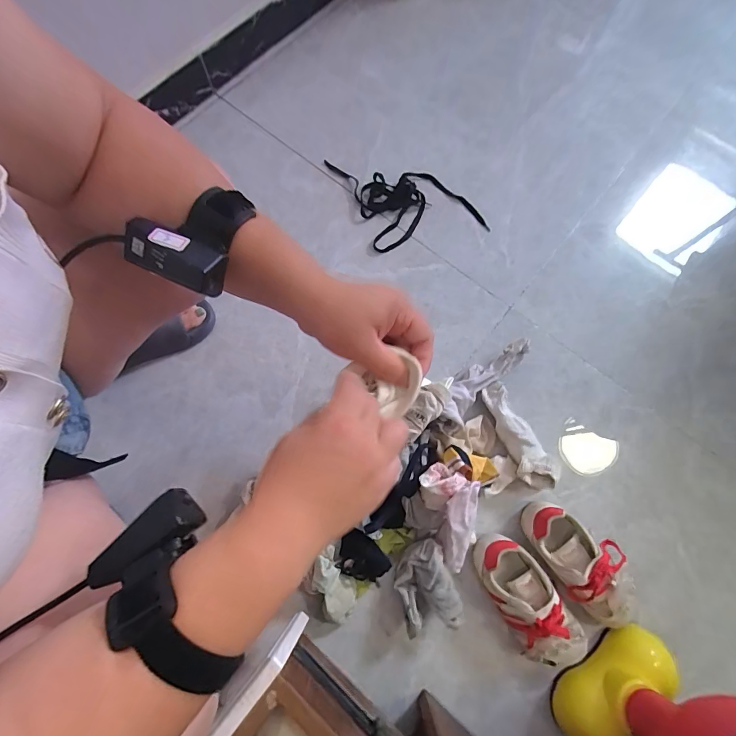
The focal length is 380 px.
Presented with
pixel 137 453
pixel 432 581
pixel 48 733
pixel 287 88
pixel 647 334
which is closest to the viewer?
pixel 48 733

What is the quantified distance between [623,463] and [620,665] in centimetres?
30.0

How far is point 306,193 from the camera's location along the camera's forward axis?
2.664 feet

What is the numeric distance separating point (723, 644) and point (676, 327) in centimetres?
53.9

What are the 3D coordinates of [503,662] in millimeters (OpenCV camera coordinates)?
(205, 445, 575)

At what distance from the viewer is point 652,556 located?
64.6 centimetres

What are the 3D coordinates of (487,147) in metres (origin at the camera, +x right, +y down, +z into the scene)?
(0.261, -0.482, 0.832)

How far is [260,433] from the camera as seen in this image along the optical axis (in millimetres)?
663

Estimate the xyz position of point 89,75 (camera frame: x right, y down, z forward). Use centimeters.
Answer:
(-19.0, -20.0, 26.1)

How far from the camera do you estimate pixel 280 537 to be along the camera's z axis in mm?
224

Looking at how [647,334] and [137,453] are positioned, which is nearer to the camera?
[137,453]

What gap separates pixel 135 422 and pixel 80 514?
35.1cm

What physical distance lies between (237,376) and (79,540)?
1.322ft

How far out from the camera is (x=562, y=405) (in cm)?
69.7

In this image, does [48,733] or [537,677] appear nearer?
[48,733]

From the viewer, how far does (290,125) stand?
875mm

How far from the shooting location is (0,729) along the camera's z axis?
6.92 inches

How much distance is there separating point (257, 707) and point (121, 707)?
0.884 ft

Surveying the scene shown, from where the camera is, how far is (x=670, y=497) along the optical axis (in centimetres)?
66.9

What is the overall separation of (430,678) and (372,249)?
754 millimetres

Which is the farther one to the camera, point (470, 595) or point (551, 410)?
point (551, 410)

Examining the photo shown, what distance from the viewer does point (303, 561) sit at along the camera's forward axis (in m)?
0.227

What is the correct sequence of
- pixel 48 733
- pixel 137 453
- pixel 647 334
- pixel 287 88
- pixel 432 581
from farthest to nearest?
1. pixel 287 88
2. pixel 647 334
3. pixel 137 453
4. pixel 432 581
5. pixel 48 733
